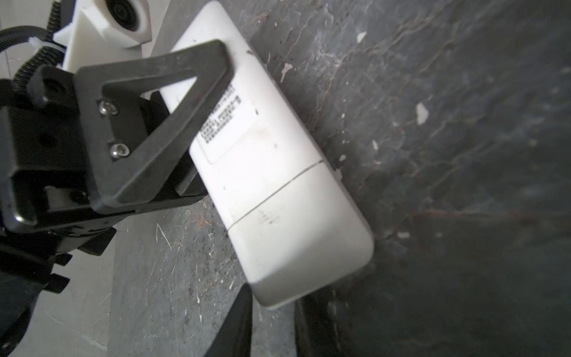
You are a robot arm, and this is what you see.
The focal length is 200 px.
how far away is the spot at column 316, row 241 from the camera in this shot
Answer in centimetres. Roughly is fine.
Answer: Estimated at 7 cm.
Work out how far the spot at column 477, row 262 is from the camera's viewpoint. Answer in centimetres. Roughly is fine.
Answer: Maybe 6 cm.
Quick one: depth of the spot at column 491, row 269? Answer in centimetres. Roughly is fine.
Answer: Depth: 6 cm.
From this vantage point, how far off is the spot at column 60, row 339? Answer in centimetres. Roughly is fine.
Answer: Depth: 44 cm.
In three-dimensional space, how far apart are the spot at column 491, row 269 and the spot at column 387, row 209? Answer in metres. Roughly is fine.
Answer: I'd say 0.03 m.
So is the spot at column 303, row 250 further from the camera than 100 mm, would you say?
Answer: no
